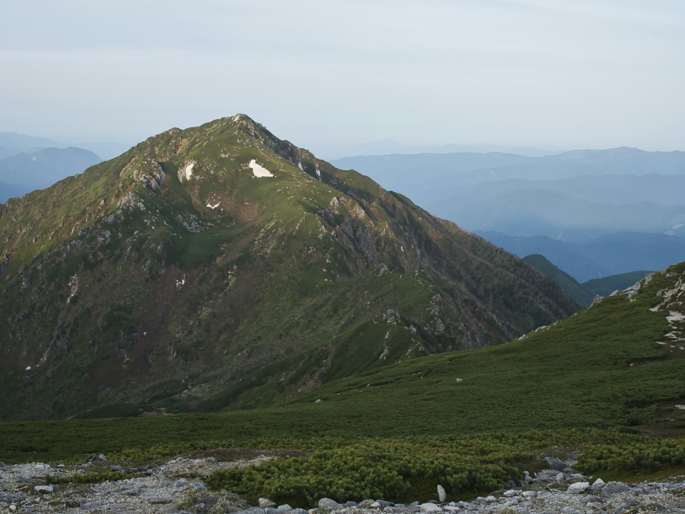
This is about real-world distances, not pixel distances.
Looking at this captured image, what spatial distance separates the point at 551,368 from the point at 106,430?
55.9 metres

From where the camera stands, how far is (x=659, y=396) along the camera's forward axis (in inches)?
2119

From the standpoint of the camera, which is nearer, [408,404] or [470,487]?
[470,487]

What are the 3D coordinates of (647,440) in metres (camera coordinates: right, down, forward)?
(19.06, 11.42, 35.10)

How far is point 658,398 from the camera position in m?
53.6

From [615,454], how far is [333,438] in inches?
1047

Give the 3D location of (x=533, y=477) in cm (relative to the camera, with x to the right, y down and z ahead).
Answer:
(953, 1093, 2824)

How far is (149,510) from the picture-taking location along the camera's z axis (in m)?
24.7

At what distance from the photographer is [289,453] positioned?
1530 inches

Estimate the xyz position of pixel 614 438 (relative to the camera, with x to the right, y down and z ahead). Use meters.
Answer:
(18.63, 12.40, 38.55)

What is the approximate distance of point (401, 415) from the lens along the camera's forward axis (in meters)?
65.0

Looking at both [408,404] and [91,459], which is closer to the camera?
[91,459]

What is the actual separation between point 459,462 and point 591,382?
42.7 metres

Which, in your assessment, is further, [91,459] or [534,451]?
[91,459]

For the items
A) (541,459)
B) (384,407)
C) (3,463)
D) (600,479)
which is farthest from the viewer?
(384,407)

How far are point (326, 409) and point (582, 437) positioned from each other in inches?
1550

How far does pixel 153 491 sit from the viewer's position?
28274 millimetres

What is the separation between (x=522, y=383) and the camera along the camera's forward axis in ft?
236

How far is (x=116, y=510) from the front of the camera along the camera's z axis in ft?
80.3

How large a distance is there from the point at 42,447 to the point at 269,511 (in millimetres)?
42858

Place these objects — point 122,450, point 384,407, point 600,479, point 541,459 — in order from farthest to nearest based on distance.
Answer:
point 384,407 > point 122,450 > point 541,459 > point 600,479

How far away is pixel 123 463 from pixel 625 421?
40.7m

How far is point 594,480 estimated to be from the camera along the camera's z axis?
26336 mm
